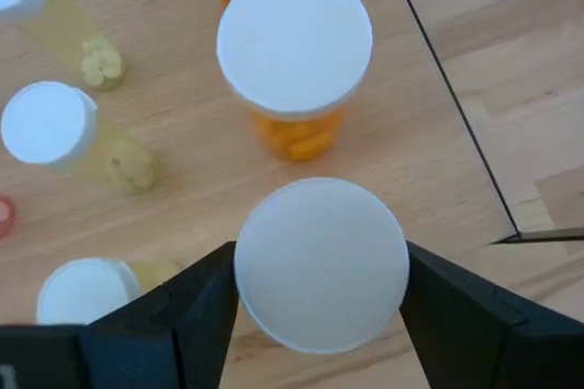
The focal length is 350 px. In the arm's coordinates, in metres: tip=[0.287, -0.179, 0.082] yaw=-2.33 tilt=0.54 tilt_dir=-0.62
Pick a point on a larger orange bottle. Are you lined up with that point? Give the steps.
Larger orange bottle: pixel (295, 75)
Going straight down, the gripper lands at: (320, 255)
Error right in the picture ≈ -0.008 m
Error up in the picture ≈ 0.055 m
Picture right, in the arm's axes = (cos(yaw), sin(yaw)) = (cos(-2.33), sin(-2.33)) = (-0.688, -0.725)
Picture up, in the arm's axes = (-sin(yaw), cos(yaw)) = (0.725, -0.688)
Move = error right · picture right + error up · picture up = -0.008 · (-0.688, -0.725) + 0.055 · (0.725, -0.688) = (0.045, -0.032) m
Target = tip + move = (0.287, -0.179) + (0.045, -0.032) = (0.332, -0.211) m
Distance to move = √(0.045² + (-0.032)²) = 0.055 m
Lined up (within 0.02 m)? 0.055 ≥ 0.02, so no
